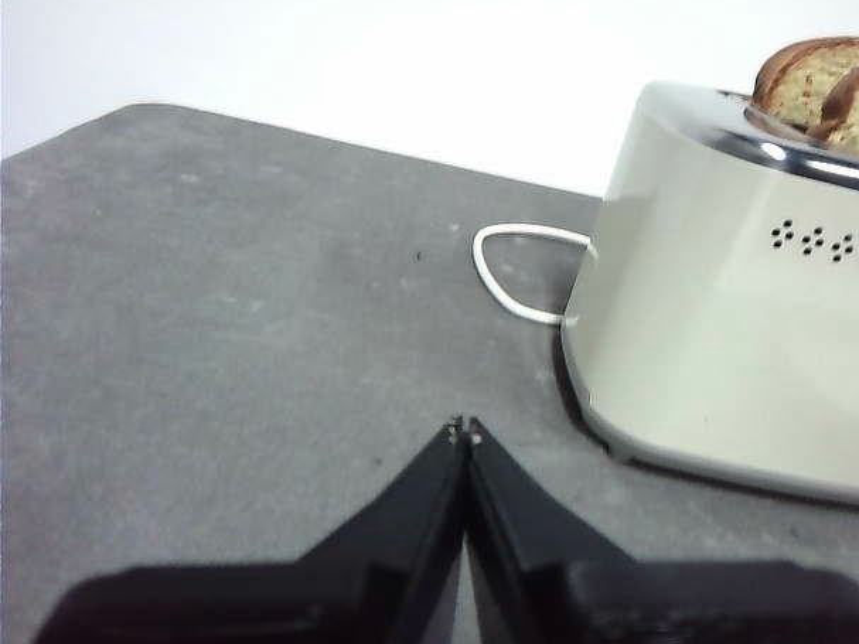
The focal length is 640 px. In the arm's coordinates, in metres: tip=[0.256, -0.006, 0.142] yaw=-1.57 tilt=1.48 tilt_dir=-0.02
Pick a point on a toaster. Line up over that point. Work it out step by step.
Toaster: at (736, 324)
Going straight down, the gripper lands: below the picture
Offset right in the picture ≈ 0.134 m
Offset up in the picture ≈ 0.158 m
Picture right, in the arm's axes = (cos(yaw), sin(yaw)) = (cos(-1.57), sin(-1.57)) = (0.001, -1.000)
Picture up, in the arm's axes = (-sin(yaw), cos(yaw)) = (1.000, 0.001)
Move = offset right · picture right + offset up · picture up = 0.134 · (0.001, -1.000) + 0.158 · (1.000, 0.001) = (0.158, -0.134) m
Goal = tip + move = (0.256, -0.006) + (0.158, -0.134) = (0.414, -0.140) m
Distance to move = √(0.158² + (-0.134)²) = 0.207 m
Lined up before the move (within 0.02 m)? 0.207 ≥ 0.02, so no
